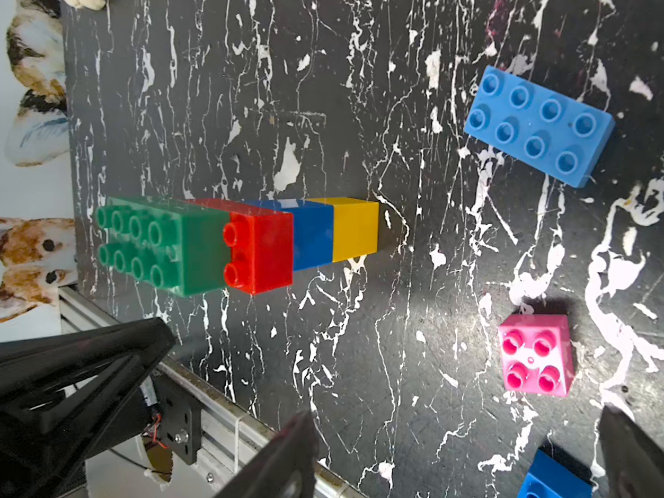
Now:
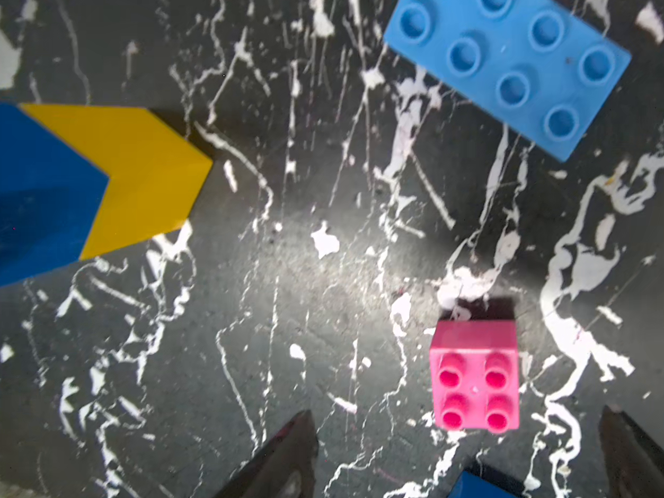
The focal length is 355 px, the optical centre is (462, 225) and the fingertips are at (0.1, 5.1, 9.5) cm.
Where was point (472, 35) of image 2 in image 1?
[508, 120]
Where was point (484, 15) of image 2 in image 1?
[514, 108]
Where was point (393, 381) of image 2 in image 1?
[482, 362]
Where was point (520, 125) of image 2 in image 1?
[543, 168]
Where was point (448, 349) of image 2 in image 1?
[510, 327]
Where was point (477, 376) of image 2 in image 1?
[529, 346]
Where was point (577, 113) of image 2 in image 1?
[576, 155]
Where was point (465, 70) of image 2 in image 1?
[506, 140]
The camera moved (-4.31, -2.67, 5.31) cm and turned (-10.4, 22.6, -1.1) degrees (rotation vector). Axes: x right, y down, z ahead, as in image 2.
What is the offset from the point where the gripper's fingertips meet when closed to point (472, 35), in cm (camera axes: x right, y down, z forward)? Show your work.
Match in image 1: (508, 120)
Lens distortion: small
Without the rotation = (508, 120) rotated by (10.4, -22.6, 1.1) degrees = (366, 40)
Disparity in x = 366 - 472 = -106 px
Pixels from centre = 366 - 462 = -96 px
Depth = (focal length · move right - pixels from centre · move ahead) / disparity = (355 · (-4.31) - (-96) · 5.31) / (-106) = (-1530.05 - (-509.76)) / (-106) = -1020.29 / (-106) = 9.6 cm
Right of the camera ≈ 0.3 cm
Down from the camera ≈ -4.8 cm
From the fingertips = (right, down, depth) - fingertips = (0.3, -4.8, 9.6) - (0.1, 5.1, 9.5) = (0.2, -9.9, 0.1) cm
Would the fingertips close on that exact spot? no
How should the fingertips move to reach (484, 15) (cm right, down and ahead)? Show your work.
Match in image 1: (514, 108)
Lens distortion: small
Without the rotation = (514, 108) rotated by (10.4, -22.6, 1.1) degrees = (373, 27)
Disparity in x = 373 - 484 = -111 px
Pixels from centre = 373 - 462 = -89 px
Depth = (focal length · move right - pixels from centre · move ahead) / disparity = (355 · (-4.31) - (-89) · 5.31) / (-111) = (-1530.05 - (-472.59)) / (-111) = -1057.46 / (-111) = 9.5 cm
Right of the camera ≈ 0.6 cm
Down from the camera ≈ -5.3 cm
From the fingertips = (right, down, depth) - fingertips = (0.6, -5.3, 9.5) - (0.1, 5.1, 9.5) = (0.5, -10.4, 0.0) cm
Would the fingertips close on that exact spot? no
